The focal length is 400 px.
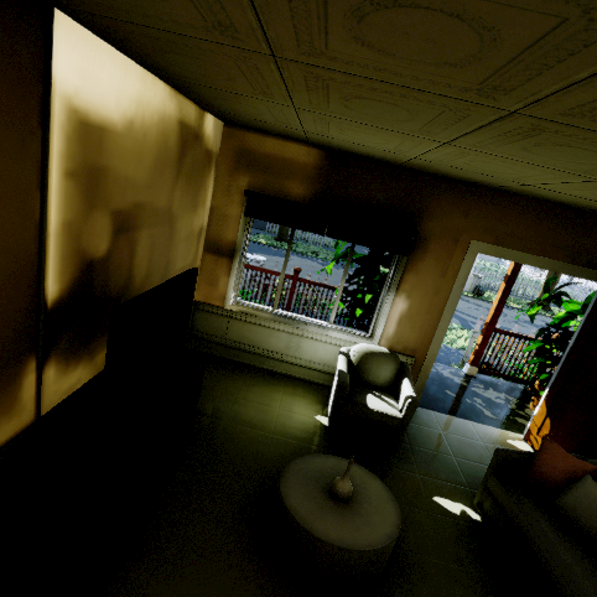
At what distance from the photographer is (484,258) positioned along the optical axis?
44.3 metres

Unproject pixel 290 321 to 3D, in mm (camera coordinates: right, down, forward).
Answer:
(-113, 306, 5031)

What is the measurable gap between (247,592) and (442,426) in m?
3.41

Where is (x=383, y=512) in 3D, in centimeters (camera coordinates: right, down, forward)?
(60, 152, 273)

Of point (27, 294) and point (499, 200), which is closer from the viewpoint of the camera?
point (27, 294)

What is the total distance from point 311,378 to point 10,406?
3651 millimetres

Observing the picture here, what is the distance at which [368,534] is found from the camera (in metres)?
2.50

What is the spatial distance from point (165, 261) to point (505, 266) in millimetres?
43949

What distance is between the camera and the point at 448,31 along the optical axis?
1.14 m

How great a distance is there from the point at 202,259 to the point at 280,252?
14.1 meters

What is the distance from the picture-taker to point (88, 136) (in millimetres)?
2179

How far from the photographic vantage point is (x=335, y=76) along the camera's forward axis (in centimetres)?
179

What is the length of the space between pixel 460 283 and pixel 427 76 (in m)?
3.59

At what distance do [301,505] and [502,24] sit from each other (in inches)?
103

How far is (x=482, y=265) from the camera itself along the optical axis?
1409 inches

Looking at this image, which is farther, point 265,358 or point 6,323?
point 265,358

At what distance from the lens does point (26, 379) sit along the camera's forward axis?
81.9 inches

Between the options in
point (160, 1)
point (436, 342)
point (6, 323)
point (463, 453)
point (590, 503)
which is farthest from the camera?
point (436, 342)

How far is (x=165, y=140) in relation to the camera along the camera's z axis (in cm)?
315

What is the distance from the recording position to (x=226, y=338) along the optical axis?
5.15 metres

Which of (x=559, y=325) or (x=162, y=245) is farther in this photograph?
(x=559, y=325)

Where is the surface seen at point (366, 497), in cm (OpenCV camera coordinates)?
(49, 146, 283)

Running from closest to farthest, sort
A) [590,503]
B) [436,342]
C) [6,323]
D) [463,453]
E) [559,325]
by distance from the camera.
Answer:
[6,323] → [590,503] → [463,453] → [436,342] → [559,325]
